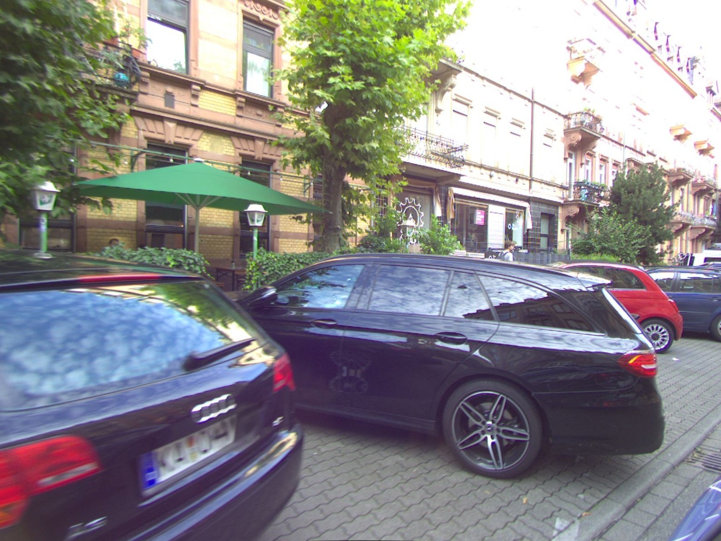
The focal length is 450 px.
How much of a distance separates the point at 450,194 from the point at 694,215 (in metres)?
29.1

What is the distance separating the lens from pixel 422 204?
1712 centimetres

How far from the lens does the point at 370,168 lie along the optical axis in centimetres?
1016

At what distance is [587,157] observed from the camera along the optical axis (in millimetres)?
25124

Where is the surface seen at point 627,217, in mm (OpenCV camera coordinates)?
(13854, -2649, 23056)

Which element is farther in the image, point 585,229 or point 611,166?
point 611,166

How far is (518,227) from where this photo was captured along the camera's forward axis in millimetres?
21565

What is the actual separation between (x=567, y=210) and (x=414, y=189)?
1166 cm

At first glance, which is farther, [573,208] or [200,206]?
[573,208]

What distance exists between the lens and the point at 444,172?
16.1m

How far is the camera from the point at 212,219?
456 inches

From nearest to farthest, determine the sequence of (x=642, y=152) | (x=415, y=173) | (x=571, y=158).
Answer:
(x=415, y=173) → (x=571, y=158) → (x=642, y=152)

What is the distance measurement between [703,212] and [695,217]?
6848 mm

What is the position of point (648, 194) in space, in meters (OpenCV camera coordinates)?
(14.97, -3.77, 23.11)

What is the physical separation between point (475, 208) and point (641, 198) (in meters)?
8.31

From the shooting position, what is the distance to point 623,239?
69.9 ft

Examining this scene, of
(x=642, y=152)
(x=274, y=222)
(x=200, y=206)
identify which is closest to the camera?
(x=200, y=206)

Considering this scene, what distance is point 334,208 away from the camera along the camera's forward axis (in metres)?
10.4

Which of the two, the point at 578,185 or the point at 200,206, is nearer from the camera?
the point at 200,206

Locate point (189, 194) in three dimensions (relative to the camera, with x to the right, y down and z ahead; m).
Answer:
(-3.51, -1.49, 9.17)

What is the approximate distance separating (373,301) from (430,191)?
13.7 metres

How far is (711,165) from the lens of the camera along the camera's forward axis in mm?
42732

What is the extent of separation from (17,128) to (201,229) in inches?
216
